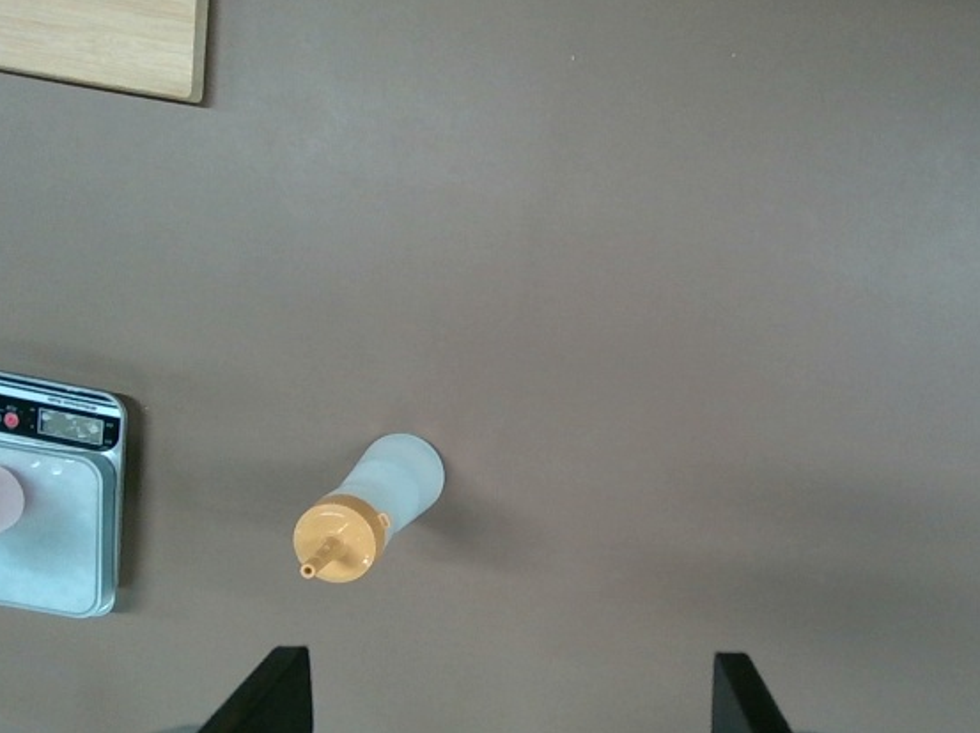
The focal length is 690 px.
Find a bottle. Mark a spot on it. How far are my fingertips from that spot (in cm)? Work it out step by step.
Where the fingertips would meet: pixel (517, 667), depth ≈ 16.4 cm
Bottle: pixel (394, 484), depth ≈ 48.8 cm
Forward = object depth − fingertip depth = 48.8 − 16.4 = 32.4 cm
Right of the fingertips ≈ -10.9 cm
Down from the fingertips ≈ -1.2 cm
Total distance = √(forward² + right² + down²) = √(32.4² + (-10.9)² + (-1.2)²) = 34.2 cm
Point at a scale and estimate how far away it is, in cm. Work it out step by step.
Pixel: (55, 432)
Opposite edges: (59, 385), (59, 613)
Apparent span = 613 − 385 = 228 px
Actual span ≈ 19.6 cm
Distance from the camera = focal length × actual span / apparent span = 690 × 19.6 / 228 = 59.3 cm
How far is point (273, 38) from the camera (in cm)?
51.5
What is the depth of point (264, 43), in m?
0.516
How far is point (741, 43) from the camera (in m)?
0.500
